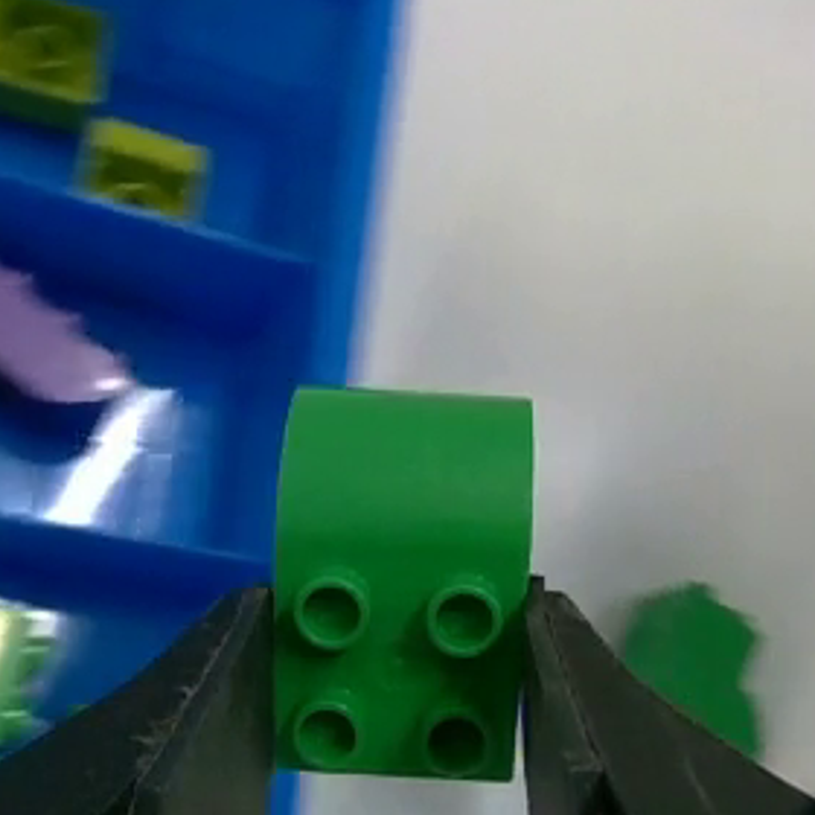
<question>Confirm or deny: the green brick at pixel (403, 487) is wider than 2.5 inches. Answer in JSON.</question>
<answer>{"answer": false}</answer>
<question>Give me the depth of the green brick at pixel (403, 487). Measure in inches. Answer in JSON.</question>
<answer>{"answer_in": 5.6}</answer>
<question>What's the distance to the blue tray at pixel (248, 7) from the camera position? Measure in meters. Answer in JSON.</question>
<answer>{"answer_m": 0.330}</answer>
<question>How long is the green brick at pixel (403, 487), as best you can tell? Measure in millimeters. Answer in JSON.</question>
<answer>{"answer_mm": 49}</answer>
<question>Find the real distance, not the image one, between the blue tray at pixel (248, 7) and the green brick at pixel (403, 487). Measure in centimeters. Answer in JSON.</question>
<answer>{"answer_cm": 23.9}</answer>
